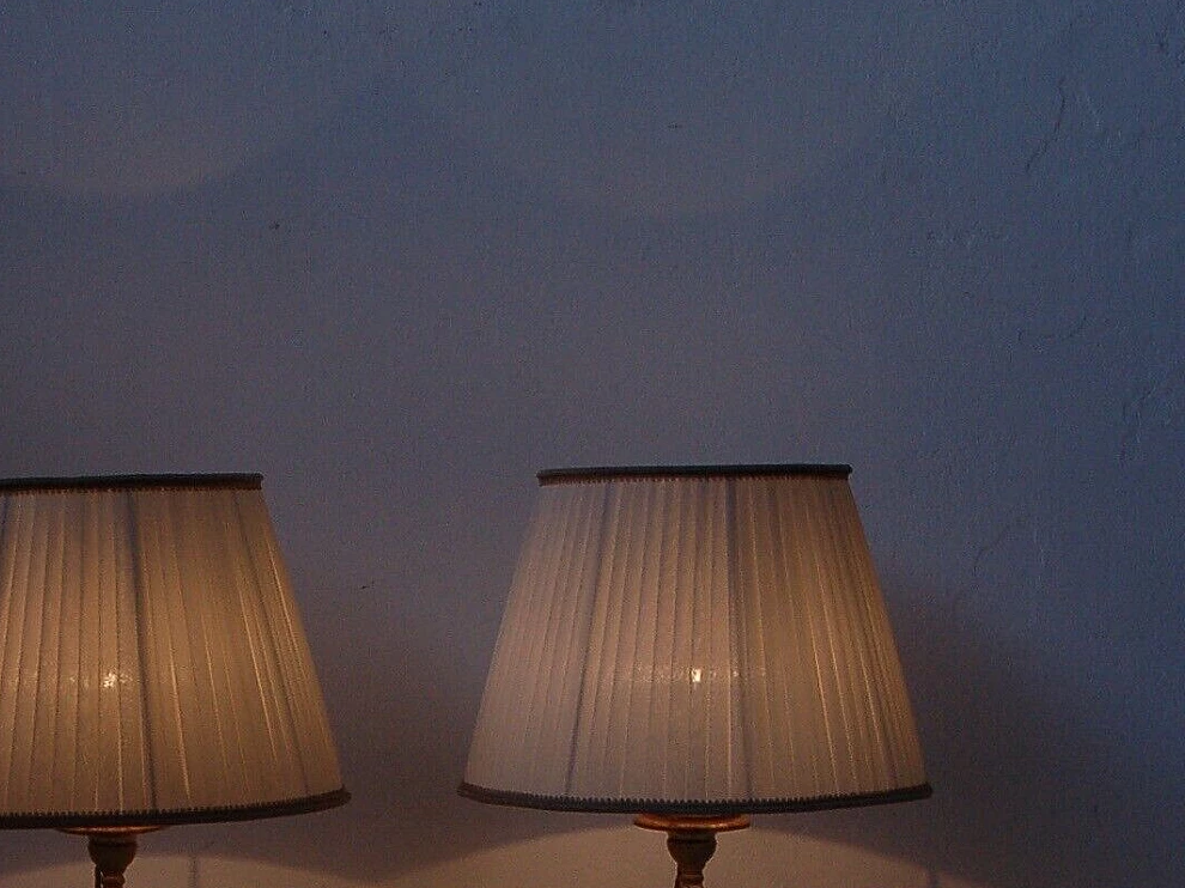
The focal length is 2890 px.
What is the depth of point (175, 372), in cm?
244.6
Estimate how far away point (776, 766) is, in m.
2.045
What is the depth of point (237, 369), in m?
2.442
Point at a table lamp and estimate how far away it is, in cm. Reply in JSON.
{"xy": [110, 737], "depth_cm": 204.7}
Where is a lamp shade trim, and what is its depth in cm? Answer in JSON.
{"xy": [107, 816], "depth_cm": 203.5}
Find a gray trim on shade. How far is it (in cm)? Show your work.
Position in the image: (691, 809)
Endpoints: (466, 796), (925, 796)
Size in pixels = 925 - 466 = 459 px
Physical size ~ 32.6 cm
Depth = focal length * physical size / size in pixels = 2890 * 32.6 / 459 = 205.3 cm
